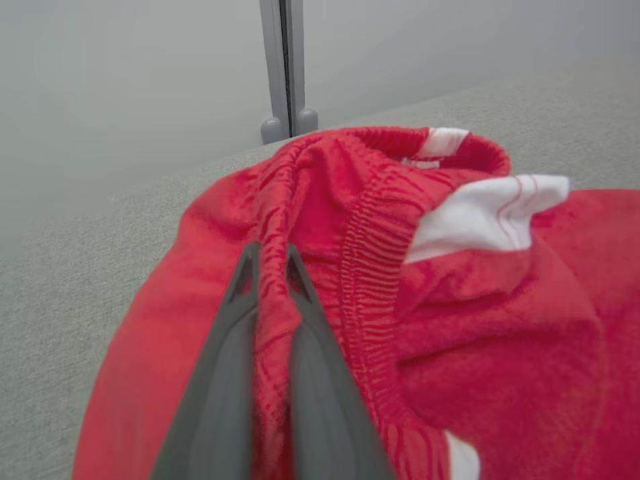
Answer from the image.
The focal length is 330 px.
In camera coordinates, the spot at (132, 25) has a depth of 16 in.
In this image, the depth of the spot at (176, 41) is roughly 17 in.
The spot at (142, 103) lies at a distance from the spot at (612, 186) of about 22 in.
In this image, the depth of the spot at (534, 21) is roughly 26 in.
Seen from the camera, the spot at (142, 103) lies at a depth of 19 in.
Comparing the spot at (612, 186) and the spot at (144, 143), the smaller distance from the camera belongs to the spot at (612, 186).
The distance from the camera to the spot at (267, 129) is 23 in.
